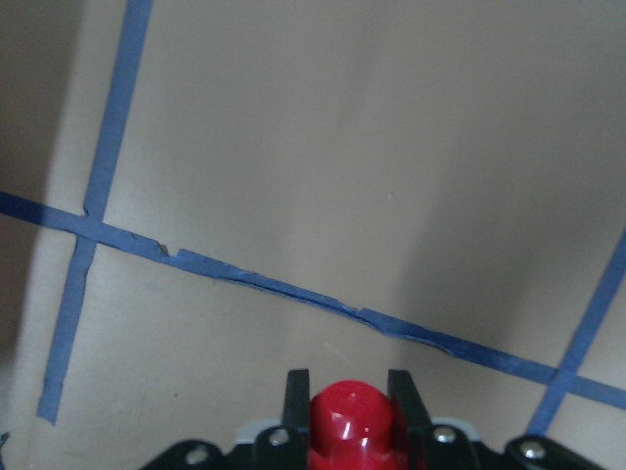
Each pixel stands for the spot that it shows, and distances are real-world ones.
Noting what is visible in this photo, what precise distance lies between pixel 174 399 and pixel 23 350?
78 mm

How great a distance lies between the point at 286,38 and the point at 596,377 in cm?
21.9

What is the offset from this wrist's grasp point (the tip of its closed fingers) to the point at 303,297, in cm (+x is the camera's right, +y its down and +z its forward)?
(-1.7, -2.8, 5.7)

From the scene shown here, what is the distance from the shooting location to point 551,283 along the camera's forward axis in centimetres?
21.5

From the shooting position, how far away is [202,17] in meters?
0.192

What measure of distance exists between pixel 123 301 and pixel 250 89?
0.116m

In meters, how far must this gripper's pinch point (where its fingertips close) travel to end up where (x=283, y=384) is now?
0.074

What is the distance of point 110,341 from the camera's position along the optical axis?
223mm

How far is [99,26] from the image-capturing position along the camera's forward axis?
0.632 ft

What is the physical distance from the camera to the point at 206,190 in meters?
0.207

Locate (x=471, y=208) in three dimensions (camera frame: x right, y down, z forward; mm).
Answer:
(72, -12, 209)

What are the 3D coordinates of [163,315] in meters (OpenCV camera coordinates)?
(-0.073, 0.039, 0.220)

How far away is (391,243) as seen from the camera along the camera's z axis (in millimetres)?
212

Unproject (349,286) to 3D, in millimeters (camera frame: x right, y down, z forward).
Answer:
(16, 24, 216)

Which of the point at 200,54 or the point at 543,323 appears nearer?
the point at 200,54

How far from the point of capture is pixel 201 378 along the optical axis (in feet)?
0.742

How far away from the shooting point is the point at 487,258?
213 mm

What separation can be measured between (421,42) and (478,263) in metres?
0.103

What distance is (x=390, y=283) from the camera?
0.216m

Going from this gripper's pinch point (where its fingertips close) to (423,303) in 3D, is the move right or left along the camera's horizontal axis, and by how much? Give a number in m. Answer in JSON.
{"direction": "right", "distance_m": 0.040}

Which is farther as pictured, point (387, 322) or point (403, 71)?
point (387, 322)

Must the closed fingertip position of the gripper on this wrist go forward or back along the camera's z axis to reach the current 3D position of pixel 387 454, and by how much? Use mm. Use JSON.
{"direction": "back", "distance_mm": 24}

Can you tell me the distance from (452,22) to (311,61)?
62 mm

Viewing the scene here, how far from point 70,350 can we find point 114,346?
2.2 centimetres
